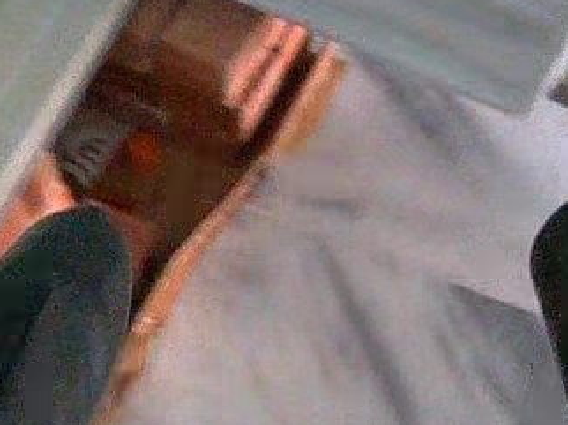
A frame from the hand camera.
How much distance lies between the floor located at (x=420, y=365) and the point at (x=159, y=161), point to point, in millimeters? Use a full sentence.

The direct distance between the floor located at (x=420, y=365) and the point at (x=159, y=161) works out to 388 mm.

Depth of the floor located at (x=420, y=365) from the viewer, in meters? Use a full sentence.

The distance from the camera to the floor located at (x=420, y=365) is 0.781 m.

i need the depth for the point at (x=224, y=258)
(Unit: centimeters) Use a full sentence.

In this image, the depth of the point at (x=224, y=258) is roughly 83.1 cm.

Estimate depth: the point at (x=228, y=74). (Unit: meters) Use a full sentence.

The distance from the camera to the point at (x=228, y=74) is 0.721 m.

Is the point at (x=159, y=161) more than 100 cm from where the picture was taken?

No

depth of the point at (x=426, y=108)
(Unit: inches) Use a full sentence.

The distance from the camera to the point at (x=426, y=108) is 36.9 in.

